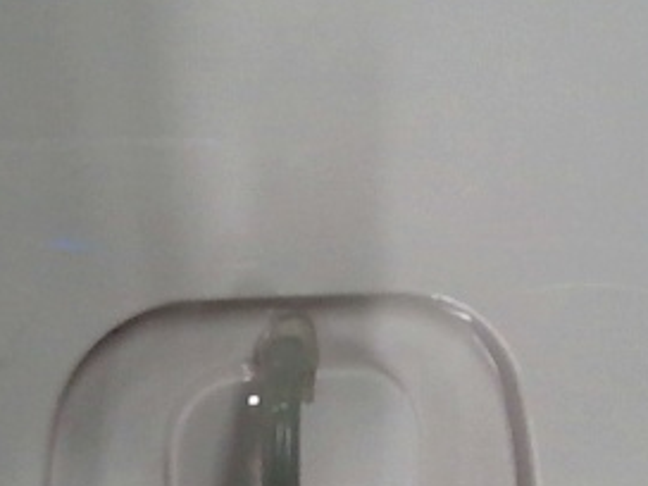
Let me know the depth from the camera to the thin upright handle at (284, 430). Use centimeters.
approx. 16.6 centimeters

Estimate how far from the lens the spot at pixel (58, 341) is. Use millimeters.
approx. 162 millimeters

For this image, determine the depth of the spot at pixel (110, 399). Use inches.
approx. 6.6 inches

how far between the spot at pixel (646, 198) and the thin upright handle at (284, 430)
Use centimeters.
approx. 8.2 centimeters

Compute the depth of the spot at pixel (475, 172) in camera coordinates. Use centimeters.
approx. 17.2 centimeters

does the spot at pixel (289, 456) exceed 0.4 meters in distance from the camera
no

